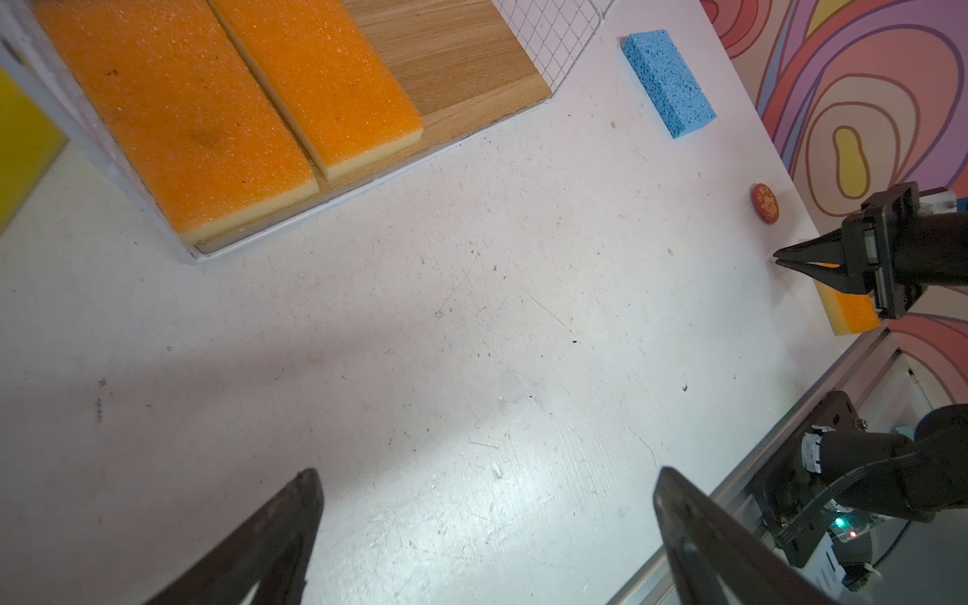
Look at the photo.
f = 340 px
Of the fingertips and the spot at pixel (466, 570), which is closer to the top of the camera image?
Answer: the fingertips
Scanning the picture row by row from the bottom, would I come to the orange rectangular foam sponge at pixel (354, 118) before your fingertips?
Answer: no
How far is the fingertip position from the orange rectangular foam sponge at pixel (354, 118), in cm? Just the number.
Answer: 20
